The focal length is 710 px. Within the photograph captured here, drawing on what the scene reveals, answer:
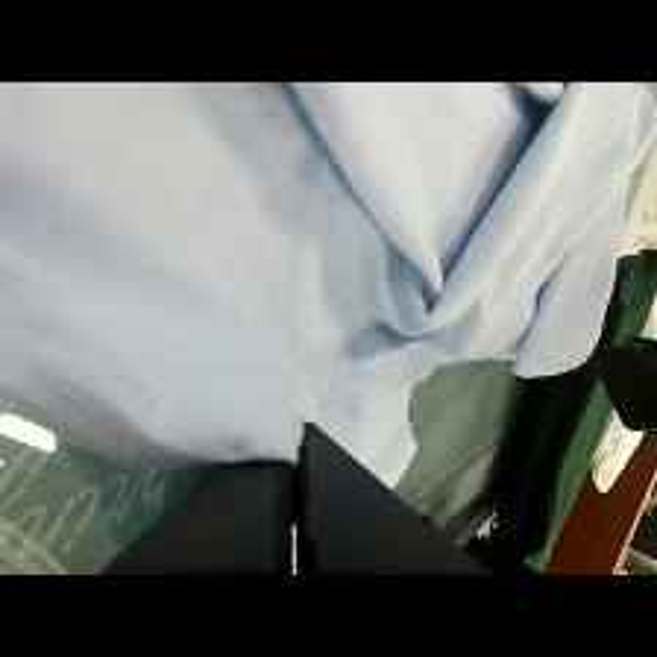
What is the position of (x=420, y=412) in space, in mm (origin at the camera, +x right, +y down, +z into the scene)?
(67, 42, 410)

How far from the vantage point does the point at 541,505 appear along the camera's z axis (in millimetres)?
635

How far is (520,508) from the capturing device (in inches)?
25.35

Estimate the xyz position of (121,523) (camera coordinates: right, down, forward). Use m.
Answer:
(-0.059, 0.058, 0.224)

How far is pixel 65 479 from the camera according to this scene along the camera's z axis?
0.20 m

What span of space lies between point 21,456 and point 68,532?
3.8cm

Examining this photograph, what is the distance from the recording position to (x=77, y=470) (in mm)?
200

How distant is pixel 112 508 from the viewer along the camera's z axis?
21.8 cm

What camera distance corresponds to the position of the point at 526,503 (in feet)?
2.10

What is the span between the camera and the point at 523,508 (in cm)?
64.3

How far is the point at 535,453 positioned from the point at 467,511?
79 mm

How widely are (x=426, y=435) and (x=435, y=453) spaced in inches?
1.31

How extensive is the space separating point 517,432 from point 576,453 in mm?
58

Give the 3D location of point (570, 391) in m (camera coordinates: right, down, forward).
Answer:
(0.212, 0.042, 0.566)

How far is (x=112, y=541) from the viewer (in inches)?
8.79

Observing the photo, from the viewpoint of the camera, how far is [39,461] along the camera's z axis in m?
0.19

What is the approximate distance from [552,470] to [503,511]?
73mm
